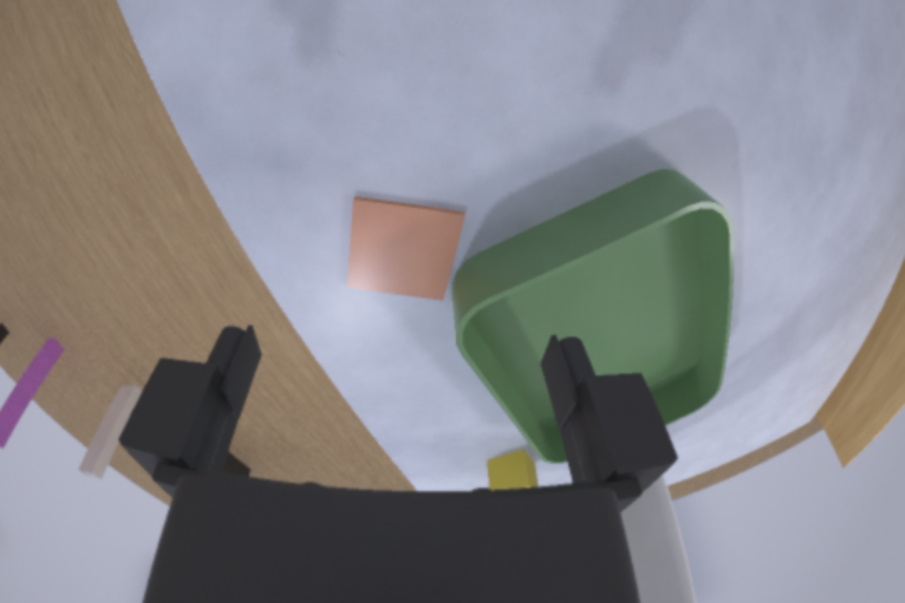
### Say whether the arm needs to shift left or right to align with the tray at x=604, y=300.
right

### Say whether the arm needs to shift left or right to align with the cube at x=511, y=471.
right

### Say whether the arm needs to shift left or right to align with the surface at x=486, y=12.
right

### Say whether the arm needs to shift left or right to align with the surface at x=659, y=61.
right

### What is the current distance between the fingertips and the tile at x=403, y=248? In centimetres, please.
8.3

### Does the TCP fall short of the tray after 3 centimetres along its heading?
yep

